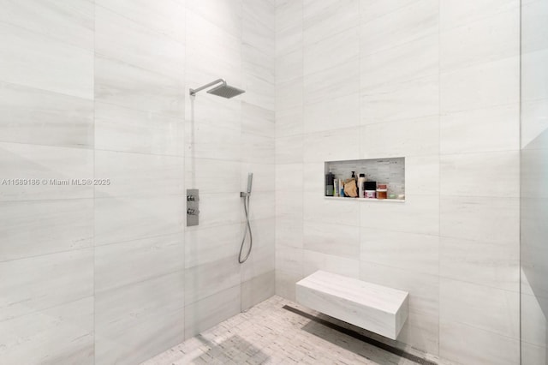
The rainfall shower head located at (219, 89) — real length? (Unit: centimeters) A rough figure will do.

41 cm

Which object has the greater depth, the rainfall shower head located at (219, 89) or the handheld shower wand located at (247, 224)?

The handheld shower wand

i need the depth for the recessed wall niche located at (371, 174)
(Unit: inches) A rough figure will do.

111 in

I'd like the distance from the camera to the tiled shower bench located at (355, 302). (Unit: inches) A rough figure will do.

94 in

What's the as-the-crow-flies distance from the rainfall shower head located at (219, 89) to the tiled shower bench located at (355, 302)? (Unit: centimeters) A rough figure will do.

192 cm

